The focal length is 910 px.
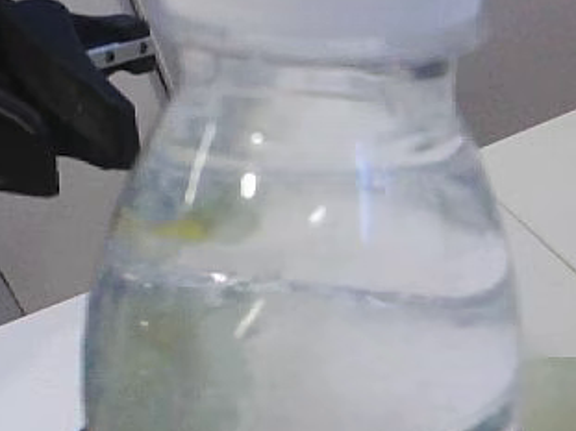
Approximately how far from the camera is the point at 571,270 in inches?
27.27

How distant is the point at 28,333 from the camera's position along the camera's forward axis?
84.1 centimetres

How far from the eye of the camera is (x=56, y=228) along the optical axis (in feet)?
4.794

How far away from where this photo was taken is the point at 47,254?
148.2 centimetres

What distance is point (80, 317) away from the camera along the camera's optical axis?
2.751 feet

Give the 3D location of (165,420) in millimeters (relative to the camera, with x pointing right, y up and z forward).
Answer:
(-11, -18, 81)

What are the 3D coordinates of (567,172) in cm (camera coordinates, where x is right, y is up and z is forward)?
(24.9, 3.8, 80.9)

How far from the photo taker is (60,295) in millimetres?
1524

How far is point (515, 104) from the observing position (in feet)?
4.847

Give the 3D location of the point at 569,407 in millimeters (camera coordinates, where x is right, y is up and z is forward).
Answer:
(168, -115, 538)

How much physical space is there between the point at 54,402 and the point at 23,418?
0.089ft

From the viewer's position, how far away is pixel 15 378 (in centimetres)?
78.5

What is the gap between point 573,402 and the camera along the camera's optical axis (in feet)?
1.764
